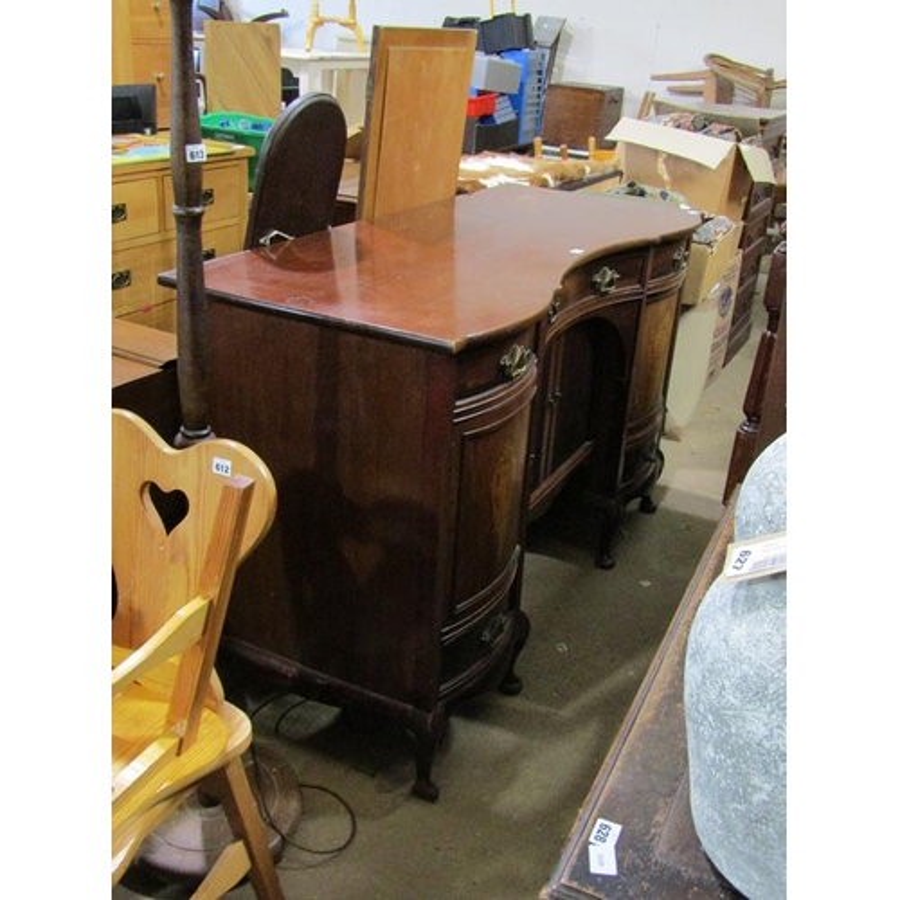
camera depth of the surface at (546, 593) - 467 cm
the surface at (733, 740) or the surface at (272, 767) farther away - The surface at (272, 767)
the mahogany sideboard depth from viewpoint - 354 cm
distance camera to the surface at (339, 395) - 360 cm
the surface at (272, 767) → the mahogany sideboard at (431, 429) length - 102 cm
